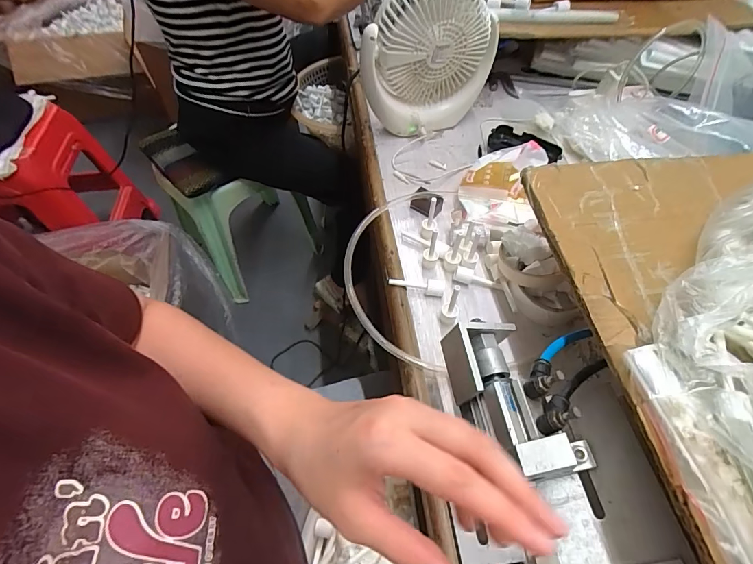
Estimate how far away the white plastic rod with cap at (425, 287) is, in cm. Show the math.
Edge pixels: (387, 281), (444, 289)
True span ≈ 6.7 cm
Span in pixels = √((444 − 387)² + (289 − 281)²) = 58 px
Focal length ≈ 400 px
Distance from the camera = focal length × true span / span in pixels = 400 × 6.7 / 58 = 46.2 cm
